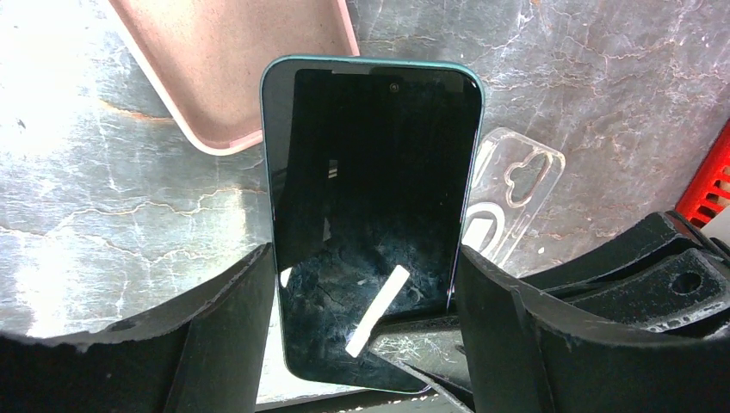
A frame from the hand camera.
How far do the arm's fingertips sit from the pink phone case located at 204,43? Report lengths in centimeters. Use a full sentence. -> The straight-line distance between the gripper tips and the pink phone case located at 204,43 is 9.9 centimetres.
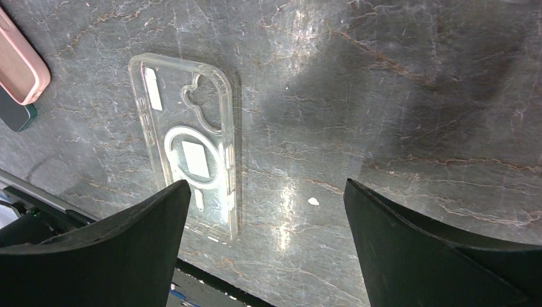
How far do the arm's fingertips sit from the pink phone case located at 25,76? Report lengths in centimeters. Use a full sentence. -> The straight-line distance between the gripper tips and the pink phone case located at 25,76 is 26.2 centimetres.
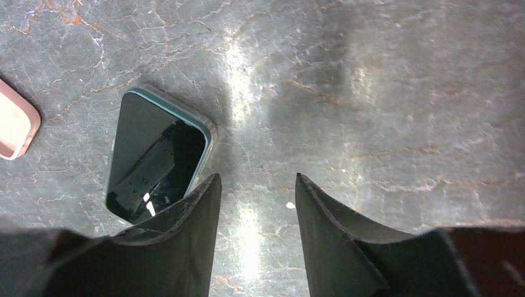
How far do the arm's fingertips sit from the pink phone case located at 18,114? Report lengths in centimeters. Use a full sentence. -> The straight-line distance between the gripper tips and the pink phone case located at 18,114 is 24.3 centimetres.
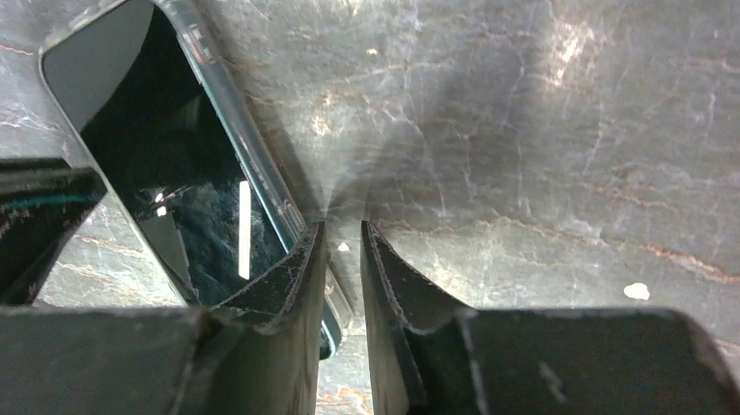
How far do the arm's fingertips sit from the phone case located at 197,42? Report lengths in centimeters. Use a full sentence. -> The straight-line distance between the gripper tips and the phone case located at 197,42 is 7.9 centimetres.
